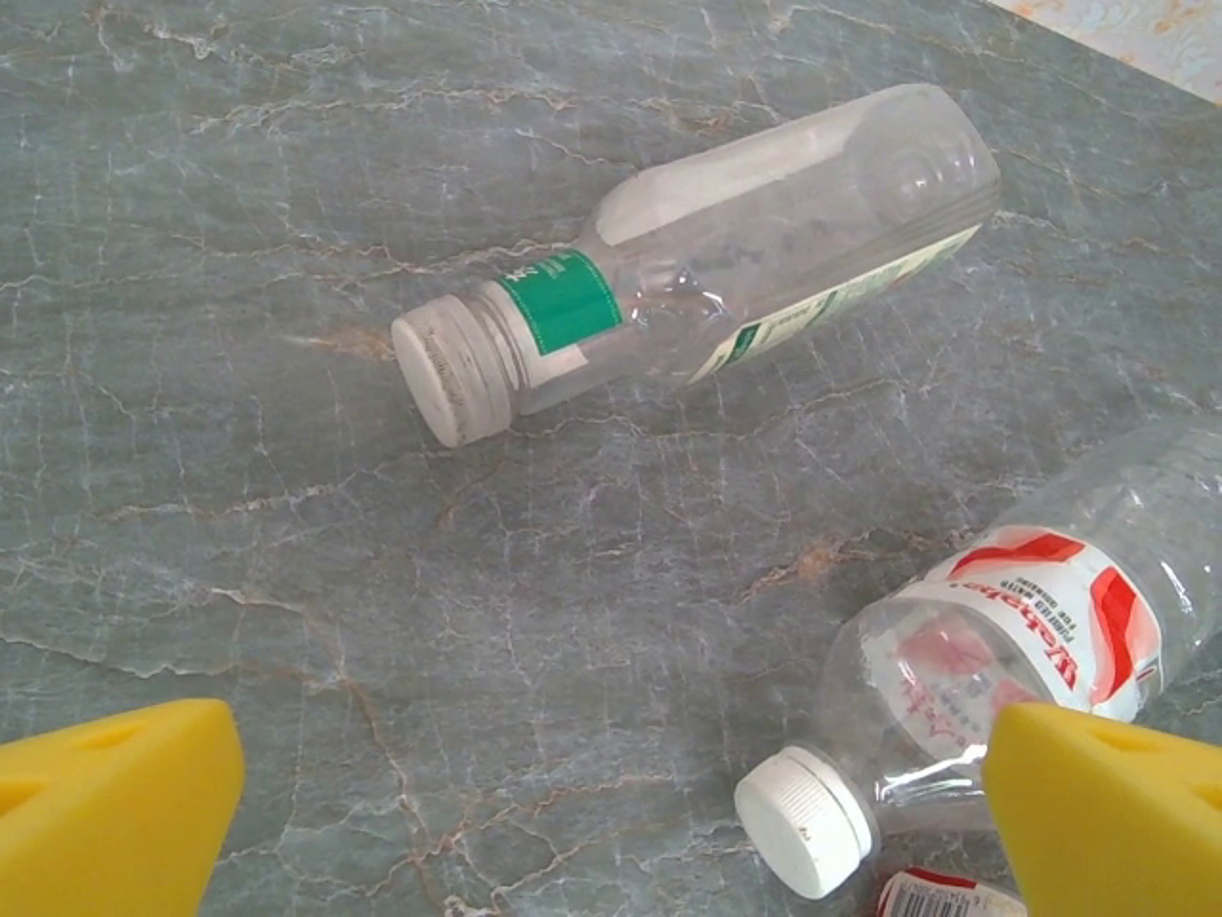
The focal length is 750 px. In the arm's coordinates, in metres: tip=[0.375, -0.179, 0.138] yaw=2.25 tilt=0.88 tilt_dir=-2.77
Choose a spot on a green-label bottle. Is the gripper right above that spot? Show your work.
Green-label bottle: at (707, 258)
Spot straight below the gripper: (462, 750)
Gap right in the picture ~ 0.054 m
Gap up in the picture ~ 0.132 m
Picture right, in the arm's axes = (cos(yaw), sin(yaw)) = (cos(2.25), sin(2.25)) = (-0.628, 0.778)
Picture up, in the arm's axes = (-sin(yaw), cos(yaw)) = (-0.778, -0.628)
Move = gap right * picture right + gap up * picture up = 0.054 * (-0.628, 0.778) + 0.132 * (-0.778, -0.628) = (-0.137, -0.041) m
Goal = tip + move = (0.375, -0.179) + (-0.137, -0.041) = (0.238, -0.220) m
Length of the move = sqrt((-0.137)**2 + (-0.041)**2) = 0.143 m
Lined up (within 0.02 m)? 0.143 >= 0.02, so no
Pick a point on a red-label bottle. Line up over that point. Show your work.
Red-label bottle: at (1012, 650)
Spot straight below the gripper: (462, 750)
Gap right in the picture ~ 0.130 m
Gap up in the picture ~ 0.022 m
Picture right, in the arm's axes = (cos(yaw), sin(yaw)) = (cos(2.25), sin(2.25)) = (-0.628, 0.778)
Picture up, in the arm's axes = (-sin(yaw), cos(yaw)) = (-0.778, -0.628)
Move = gap right * picture right + gap up * picture up = 0.130 * (-0.628, 0.778) + 0.022 * (-0.778, -0.628) = (-0.099, 0.087) m
Goal = tip + move = (0.375, -0.179) + (-0.099, 0.087) = (0.276, -0.092) m
Length of the move = sqrt((-0.099)**2 + 0.087**2) = 0.132 m
Lined up to begin with (within 0.02 m)? 0.132 >= 0.02, so no
